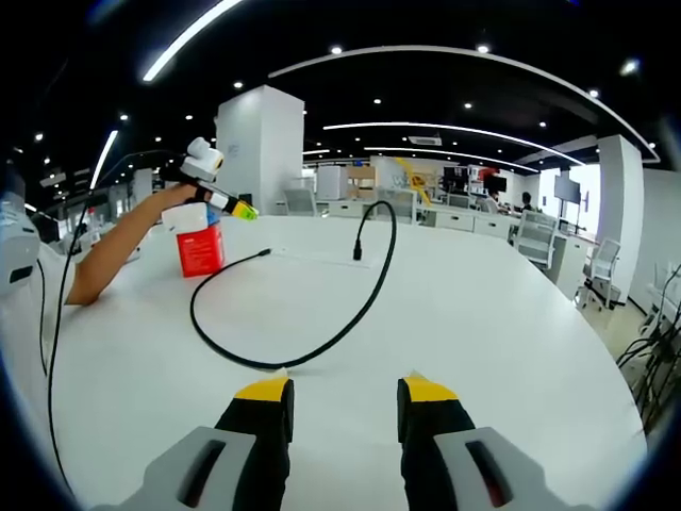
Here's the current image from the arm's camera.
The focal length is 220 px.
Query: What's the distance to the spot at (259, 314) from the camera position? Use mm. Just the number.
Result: 277
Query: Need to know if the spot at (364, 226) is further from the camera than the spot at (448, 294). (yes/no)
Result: Yes.
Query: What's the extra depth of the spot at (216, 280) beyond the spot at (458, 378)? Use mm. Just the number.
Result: 201
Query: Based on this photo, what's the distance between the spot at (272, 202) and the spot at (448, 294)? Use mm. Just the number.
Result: 2948
